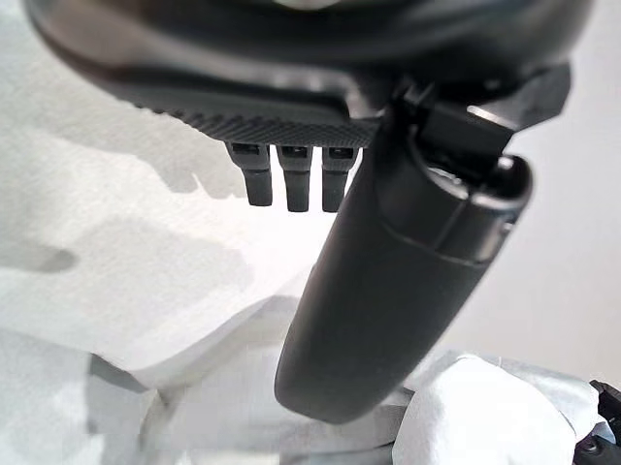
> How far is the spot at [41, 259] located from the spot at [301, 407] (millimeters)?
~247 millimeters
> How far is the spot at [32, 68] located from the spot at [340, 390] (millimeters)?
~255 millimeters
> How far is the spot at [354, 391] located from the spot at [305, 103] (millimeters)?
~68 millimeters
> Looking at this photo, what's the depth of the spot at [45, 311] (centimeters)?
~24.1 centimeters
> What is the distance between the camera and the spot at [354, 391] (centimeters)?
~7.5 centimeters
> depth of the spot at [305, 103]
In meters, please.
~0.054 meters
